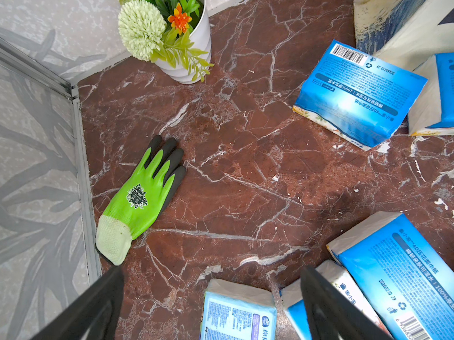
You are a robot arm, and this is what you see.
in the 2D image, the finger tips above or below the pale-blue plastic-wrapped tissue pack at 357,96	below
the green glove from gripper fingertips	29.6 centimeters
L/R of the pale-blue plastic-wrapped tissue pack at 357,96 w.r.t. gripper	right
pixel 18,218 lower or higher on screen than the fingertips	higher
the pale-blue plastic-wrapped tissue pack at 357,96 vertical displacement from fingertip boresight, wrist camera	5.4 centimeters up
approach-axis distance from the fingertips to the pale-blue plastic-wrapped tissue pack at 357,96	21.0 centimeters
